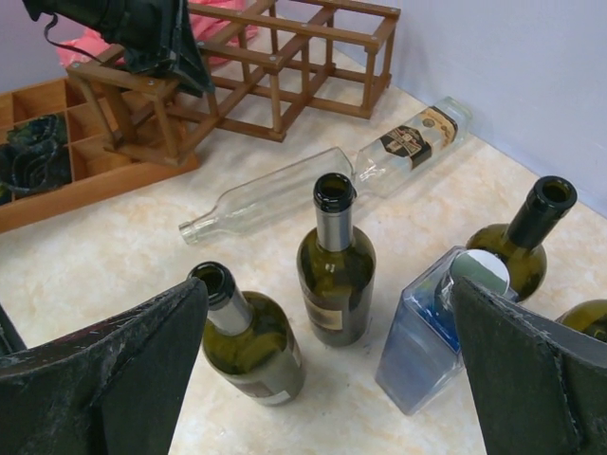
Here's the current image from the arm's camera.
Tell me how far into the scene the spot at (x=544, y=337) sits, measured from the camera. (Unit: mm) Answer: 86 mm
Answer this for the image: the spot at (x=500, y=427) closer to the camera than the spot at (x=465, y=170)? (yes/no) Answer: Yes
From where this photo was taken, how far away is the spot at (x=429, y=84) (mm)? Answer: 706 mm
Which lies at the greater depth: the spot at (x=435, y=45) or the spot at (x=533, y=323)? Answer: The spot at (x=435, y=45)
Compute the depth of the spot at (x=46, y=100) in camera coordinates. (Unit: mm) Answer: 769 mm
